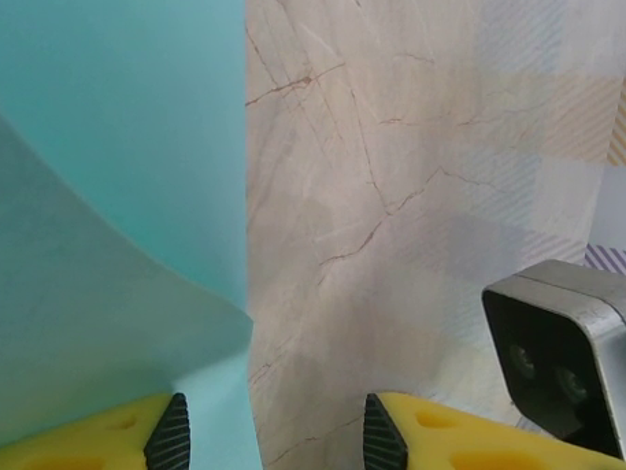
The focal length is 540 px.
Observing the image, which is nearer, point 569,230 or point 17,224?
point 17,224

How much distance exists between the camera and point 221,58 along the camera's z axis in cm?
8.7

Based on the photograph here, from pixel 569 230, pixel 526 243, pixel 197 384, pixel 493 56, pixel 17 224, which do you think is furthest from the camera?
pixel 569 230

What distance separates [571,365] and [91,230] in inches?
4.56

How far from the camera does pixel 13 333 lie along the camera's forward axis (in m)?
0.068

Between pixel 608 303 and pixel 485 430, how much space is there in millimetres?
67

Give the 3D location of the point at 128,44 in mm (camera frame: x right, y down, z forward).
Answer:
(-26, -27, 72)

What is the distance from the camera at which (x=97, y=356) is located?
3.19 inches

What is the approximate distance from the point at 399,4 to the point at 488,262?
15.4 centimetres

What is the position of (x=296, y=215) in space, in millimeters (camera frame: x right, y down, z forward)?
(-4, -4, 117)

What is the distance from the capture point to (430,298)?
20.2cm

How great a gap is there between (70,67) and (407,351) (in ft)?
0.517

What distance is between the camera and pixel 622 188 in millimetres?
569

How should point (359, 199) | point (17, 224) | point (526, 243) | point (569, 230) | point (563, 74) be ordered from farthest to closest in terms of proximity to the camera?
point (569, 230), point (526, 243), point (563, 74), point (359, 199), point (17, 224)

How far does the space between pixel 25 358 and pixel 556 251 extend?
401 millimetres

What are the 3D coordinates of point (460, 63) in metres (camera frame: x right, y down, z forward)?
(0.047, -0.055, 0.173)

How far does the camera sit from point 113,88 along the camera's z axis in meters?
0.072

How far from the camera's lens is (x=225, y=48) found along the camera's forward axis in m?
0.088

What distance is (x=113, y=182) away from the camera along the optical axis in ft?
0.249

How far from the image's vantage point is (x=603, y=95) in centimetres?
41.9

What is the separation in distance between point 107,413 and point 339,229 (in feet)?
0.235

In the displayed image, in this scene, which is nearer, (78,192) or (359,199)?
(78,192)

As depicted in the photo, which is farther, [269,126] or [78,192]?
[269,126]
